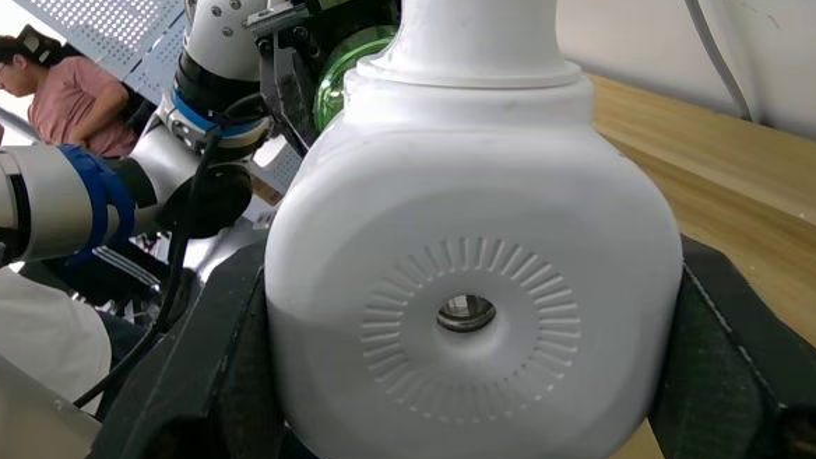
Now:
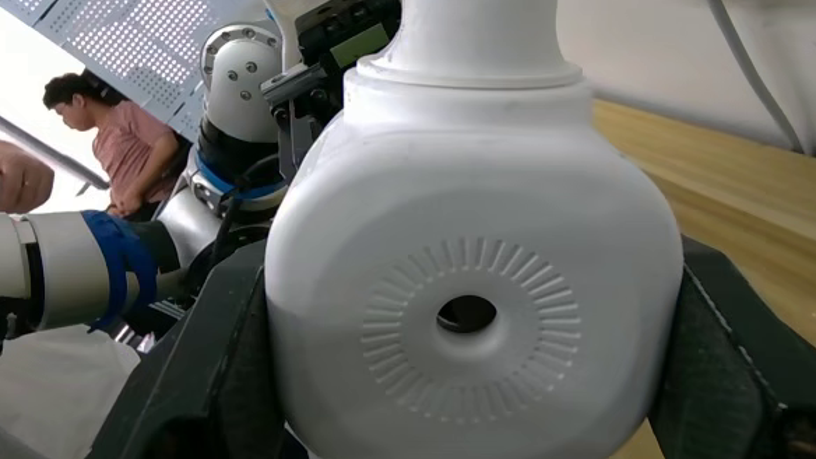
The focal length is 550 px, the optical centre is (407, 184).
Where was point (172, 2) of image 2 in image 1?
out of view
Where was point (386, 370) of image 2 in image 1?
moved
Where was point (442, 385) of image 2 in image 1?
moved
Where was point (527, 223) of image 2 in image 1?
moved
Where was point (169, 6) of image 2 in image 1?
out of view
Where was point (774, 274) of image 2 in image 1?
[721, 230]
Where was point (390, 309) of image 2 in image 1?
moved
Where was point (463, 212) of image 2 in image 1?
moved
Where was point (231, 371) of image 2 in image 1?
on the gripper
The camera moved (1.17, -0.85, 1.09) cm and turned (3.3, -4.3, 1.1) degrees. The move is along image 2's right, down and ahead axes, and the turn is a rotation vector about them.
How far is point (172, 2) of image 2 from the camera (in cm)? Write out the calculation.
Same point in image 1: out of view, so can't triangulate
Depth by eye ≈ 126.4 cm
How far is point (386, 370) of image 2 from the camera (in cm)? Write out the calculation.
Same point in image 1: it moved, so can't triangulate
Depth by eye ≈ 7.7 cm
